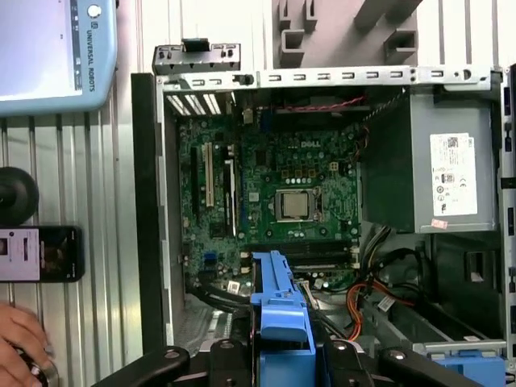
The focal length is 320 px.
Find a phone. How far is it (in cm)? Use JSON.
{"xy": [43, 253], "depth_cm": 43.9}
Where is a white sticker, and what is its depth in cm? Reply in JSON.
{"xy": [452, 149], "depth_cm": 30.1}
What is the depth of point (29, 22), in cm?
41.7
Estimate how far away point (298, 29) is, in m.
0.442
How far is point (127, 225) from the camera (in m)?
0.454
